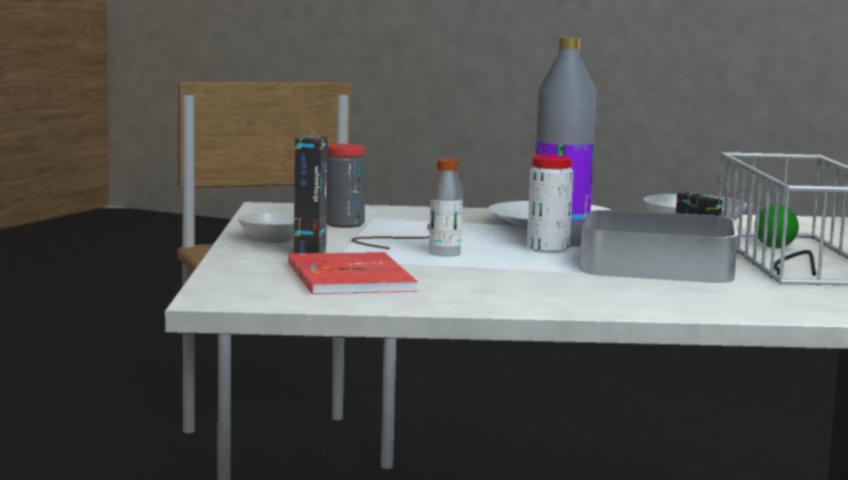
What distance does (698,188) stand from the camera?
5.610m

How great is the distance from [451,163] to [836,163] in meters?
0.603

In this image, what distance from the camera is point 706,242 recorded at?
6.266 feet

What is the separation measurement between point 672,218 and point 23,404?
7.024 ft

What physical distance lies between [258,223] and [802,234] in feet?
2.838

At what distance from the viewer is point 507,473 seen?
324.5 cm

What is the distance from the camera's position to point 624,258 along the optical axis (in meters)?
1.934

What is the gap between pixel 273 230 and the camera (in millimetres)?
2090

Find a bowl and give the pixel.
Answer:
(269,226)

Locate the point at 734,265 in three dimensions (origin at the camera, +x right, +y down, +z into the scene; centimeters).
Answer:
(42.1, 3.5, 193.1)

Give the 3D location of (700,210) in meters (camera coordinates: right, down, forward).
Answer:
(0.428, -0.046, 2.202)

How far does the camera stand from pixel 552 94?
211.7 centimetres

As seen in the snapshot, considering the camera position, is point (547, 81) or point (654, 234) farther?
point (547, 81)

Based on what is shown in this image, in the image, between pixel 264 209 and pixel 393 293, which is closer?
pixel 393 293

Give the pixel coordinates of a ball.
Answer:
(791,226)

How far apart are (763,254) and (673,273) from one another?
6.37 inches

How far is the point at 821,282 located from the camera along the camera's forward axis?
1916 mm

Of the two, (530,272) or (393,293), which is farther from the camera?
(530,272)

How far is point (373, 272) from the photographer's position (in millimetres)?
1858
